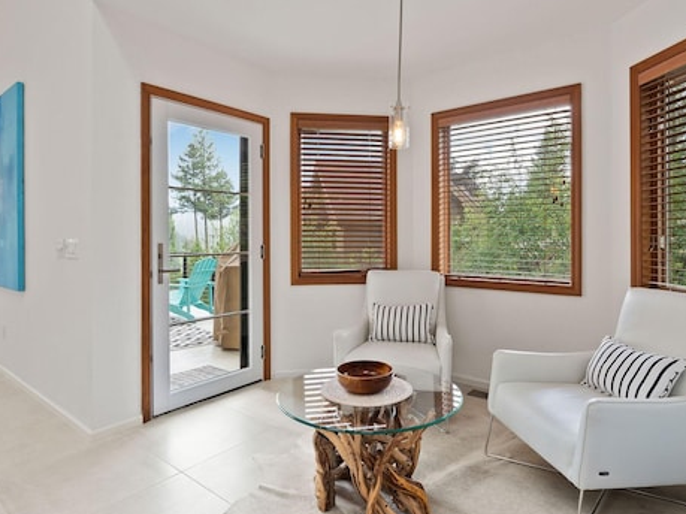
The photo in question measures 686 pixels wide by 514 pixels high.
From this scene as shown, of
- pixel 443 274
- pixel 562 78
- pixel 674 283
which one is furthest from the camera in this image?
pixel 443 274

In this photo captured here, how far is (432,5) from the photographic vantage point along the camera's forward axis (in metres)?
2.60

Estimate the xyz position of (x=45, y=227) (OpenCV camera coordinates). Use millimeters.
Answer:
(-1927, -194, 3079)

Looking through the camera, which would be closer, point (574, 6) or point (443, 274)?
point (574, 6)

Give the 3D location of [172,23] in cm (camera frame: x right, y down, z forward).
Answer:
(-104, -143, 282)

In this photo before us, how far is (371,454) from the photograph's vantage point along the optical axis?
1908mm

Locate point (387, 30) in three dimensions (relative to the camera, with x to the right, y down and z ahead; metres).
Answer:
(0.28, -1.44, 2.91)

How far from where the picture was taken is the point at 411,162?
148 inches

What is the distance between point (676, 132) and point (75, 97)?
10.9 feet

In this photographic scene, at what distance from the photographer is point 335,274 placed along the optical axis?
12.3 feet

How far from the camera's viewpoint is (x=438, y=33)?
9.68 ft

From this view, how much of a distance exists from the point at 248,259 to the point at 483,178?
184 centimetres

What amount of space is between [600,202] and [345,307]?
1.94m

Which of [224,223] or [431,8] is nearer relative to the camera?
[431,8]

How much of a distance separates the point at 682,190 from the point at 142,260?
9.92 ft

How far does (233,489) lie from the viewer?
2.15m

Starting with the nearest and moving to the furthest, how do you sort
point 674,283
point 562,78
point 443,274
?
point 674,283 → point 562,78 → point 443,274

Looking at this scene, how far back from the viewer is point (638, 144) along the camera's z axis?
104 inches

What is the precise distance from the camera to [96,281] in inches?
105

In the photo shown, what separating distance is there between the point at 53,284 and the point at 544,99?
11.2 feet

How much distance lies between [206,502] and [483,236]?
245 centimetres

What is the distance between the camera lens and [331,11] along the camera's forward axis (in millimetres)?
2678

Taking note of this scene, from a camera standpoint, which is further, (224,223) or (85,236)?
(224,223)
